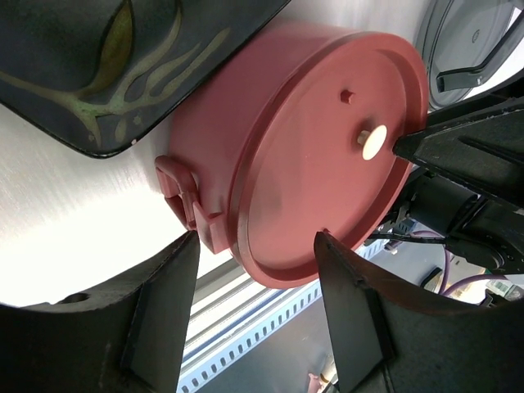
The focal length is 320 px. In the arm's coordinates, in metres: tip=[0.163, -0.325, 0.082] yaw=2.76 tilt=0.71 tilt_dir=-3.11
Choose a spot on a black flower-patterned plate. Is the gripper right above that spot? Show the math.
Black flower-patterned plate: at (95, 70)
Spot straight below the gripper: (248, 231)
Gap right in the picture: about -0.039 m
Gap up in the picture: about 0.071 m
Picture right, in the arm's axes = (cos(yaw), sin(yaw)) = (cos(2.76), sin(2.76)) = (-0.928, 0.372)
Picture up, in the arm's axes = (-sin(yaw), cos(yaw)) = (-0.372, -0.928)
Move = gap right * picture right + gap up * picture up = -0.039 * (-0.928, 0.372) + 0.071 * (-0.372, -0.928) = (0.010, -0.080) m
Target = tip + move = (0.163, -0.325) + (0.010, -0.080) = (0.173, -0.405) m
Length of the move = sqrt(0.010^2 + (-0.080)^2) = 0.081 m
Lined up (within 0.02 m)? 0.081 >= 0.02, so no
